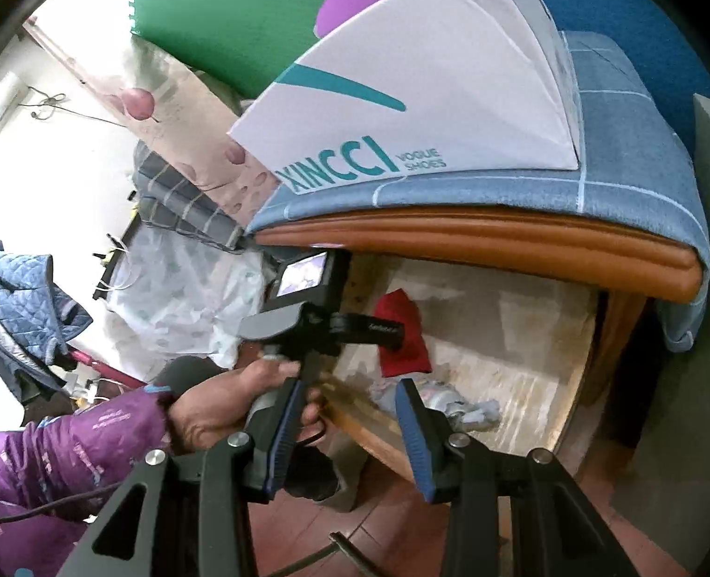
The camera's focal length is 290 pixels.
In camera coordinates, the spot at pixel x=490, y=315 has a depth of 0.219 metres.
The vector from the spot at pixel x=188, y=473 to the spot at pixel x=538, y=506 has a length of 0.097 metres.
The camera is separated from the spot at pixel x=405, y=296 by 0.289 metres.
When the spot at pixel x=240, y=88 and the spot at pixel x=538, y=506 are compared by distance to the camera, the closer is the spot at pixel x=538, y=506.
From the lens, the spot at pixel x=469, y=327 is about 0.228 metres away.
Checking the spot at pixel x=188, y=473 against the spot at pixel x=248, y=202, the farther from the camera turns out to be the spot at pixel x=248, y=202.
